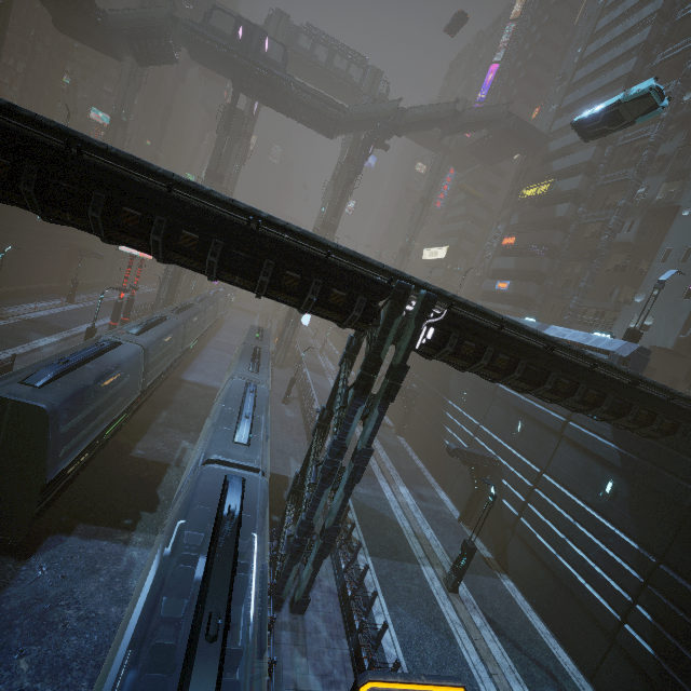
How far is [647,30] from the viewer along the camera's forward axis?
3456cm

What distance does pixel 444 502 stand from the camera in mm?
24406

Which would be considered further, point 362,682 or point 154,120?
point 154,120

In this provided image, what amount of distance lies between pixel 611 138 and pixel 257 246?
44071 millimetres

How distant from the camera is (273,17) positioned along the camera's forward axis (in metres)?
49.7

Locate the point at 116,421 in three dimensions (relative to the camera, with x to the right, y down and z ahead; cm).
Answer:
(-1079, 358, 1625)

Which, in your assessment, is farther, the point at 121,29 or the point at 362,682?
the point at 121,29

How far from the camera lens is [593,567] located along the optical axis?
15234 mm

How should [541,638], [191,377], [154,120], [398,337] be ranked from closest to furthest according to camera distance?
1. [398,337]
2. [541,638]
3. [191,377]
4. [154,120]

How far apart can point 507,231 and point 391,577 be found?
156 ft

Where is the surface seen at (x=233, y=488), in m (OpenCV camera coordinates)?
(-2.99, 3.83, 9.24)

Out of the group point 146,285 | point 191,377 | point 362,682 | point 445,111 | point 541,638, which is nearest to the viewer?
point 362,682

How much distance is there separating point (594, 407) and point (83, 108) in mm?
88570

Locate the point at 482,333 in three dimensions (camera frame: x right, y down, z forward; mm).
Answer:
(4169, -379, 10547)

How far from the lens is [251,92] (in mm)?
38781

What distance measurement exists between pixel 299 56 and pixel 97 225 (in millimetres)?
60809

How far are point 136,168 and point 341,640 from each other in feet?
52.4

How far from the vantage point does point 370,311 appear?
989 cm

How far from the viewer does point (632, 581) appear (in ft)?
45.3

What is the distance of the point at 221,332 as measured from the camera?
171ft

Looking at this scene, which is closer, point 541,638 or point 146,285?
point 541,638

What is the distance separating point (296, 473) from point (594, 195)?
4120cm

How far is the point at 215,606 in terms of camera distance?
6.04 metres
